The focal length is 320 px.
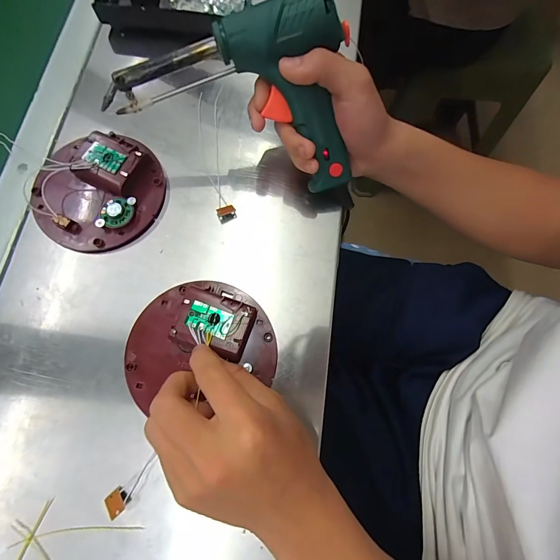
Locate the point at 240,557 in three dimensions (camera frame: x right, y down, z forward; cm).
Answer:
(-2.9, 20.5, 23.3)

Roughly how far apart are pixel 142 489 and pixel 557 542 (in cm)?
29.2

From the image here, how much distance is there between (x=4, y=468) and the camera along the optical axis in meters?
0.241

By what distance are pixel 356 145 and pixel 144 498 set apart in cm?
33.3

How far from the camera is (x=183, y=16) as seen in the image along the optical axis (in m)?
0.345

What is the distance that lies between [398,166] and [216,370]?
23.9cm

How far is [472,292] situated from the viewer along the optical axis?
1.248ft

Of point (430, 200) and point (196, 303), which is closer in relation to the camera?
point (196, 303)

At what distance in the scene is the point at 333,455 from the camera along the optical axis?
0.361 metres

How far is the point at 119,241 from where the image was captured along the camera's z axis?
11.43 inches

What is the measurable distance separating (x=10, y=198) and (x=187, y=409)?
11.13 inches

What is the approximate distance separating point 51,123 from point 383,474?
1.678 ft

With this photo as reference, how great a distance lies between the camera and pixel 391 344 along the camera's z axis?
0.398m

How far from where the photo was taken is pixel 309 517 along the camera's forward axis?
0.658 feet

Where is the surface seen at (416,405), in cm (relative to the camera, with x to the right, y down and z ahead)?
(15.6, 14.4, 36.3)

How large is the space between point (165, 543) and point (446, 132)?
1.504m

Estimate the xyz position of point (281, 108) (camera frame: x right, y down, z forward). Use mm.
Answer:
(1, -141, 259)

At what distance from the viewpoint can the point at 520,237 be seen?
33.2 cm

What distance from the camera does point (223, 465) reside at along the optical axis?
0.567 feet

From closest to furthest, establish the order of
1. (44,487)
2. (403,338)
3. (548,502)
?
(548,502) → (44,487) → (403,338)

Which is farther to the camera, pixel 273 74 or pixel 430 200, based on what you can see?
pixel 430 200

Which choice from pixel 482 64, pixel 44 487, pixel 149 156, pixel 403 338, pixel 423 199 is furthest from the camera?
pixel 482 64

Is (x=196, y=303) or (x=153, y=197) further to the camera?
(x=153, y=197)
